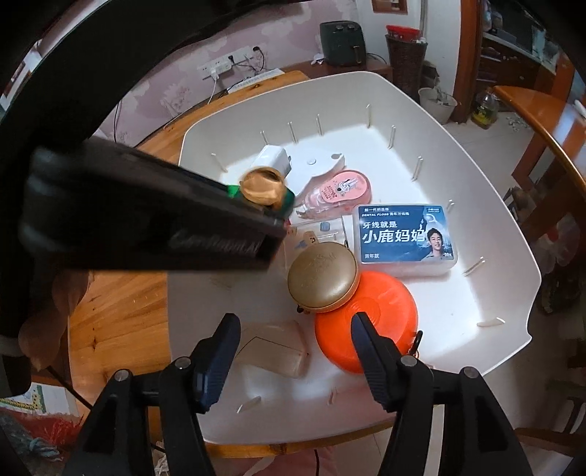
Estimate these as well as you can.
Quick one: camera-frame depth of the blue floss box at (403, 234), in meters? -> Maybe 0.165 m.
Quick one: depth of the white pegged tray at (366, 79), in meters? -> Maybe 0.200 m.
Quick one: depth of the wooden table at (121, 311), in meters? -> Maybe 0.245 m.
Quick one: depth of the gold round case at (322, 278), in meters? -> Maybe 0.145 m.
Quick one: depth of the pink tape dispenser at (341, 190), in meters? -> Maybe 0.213 m.
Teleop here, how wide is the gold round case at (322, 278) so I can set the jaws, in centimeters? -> About 4.9 cm, judging by the image.
